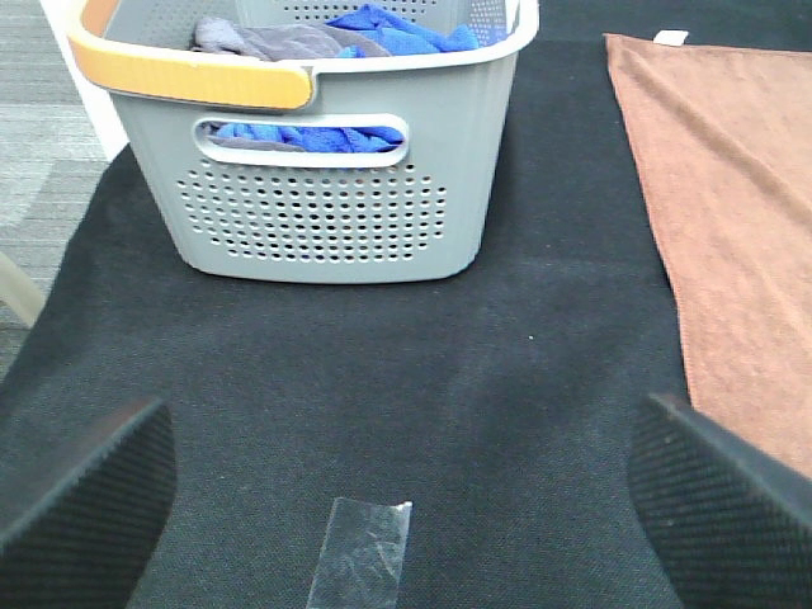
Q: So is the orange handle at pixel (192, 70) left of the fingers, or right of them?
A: Left, that's it.
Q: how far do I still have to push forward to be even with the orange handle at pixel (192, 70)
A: The orange handle at pixel (192, 70) is 0.251 metres ahead.
